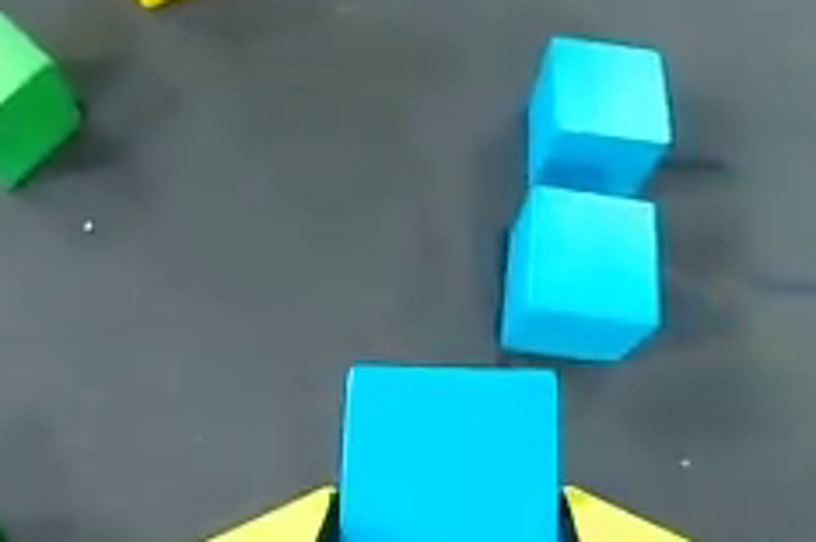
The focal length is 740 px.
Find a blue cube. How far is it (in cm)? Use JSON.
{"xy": [446, 491], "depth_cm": 9.7}
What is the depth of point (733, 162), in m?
0.212
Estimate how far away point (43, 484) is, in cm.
14.7
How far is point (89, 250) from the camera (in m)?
0.174
